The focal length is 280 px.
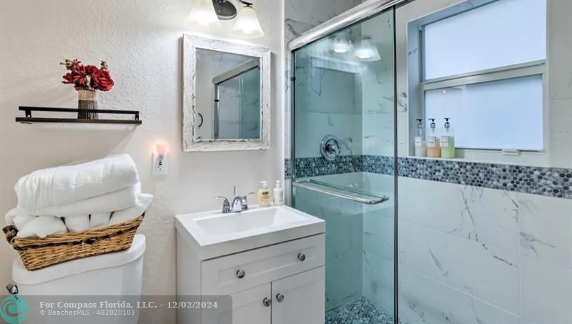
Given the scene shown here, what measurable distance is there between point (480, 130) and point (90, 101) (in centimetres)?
195

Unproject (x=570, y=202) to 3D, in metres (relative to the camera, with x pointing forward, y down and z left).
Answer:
(1.15, 0.17, -1.17)

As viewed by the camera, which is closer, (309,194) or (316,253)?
(316,253)

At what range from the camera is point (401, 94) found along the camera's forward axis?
1837 mm

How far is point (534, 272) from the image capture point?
1.27 m

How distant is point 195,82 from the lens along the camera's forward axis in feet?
4.87

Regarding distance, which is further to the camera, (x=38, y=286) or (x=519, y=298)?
(x=519, y=298)

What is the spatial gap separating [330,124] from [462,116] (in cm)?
77

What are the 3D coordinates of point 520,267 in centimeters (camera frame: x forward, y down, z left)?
(131, 50, -110)

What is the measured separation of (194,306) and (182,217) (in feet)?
1.44

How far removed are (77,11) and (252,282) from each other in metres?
1.42

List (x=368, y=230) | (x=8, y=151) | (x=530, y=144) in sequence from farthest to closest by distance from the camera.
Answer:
(x=368, y=230), (x=530, y=144), (x=8, y=151)

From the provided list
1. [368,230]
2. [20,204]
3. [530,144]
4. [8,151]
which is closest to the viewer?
[20,204]

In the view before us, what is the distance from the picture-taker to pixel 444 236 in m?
1.62

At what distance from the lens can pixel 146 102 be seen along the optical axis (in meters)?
1.38

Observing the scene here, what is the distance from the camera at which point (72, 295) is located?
992 mm

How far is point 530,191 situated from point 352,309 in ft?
4.06

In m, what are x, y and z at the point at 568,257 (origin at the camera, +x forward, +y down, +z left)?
(1.16, 0.40, -1.18)

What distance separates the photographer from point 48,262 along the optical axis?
94 centimetres

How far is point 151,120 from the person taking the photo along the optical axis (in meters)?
1.39

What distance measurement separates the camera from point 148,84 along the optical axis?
4.52ft

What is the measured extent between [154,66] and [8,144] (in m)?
0.67

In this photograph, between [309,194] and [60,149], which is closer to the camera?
[60,149]
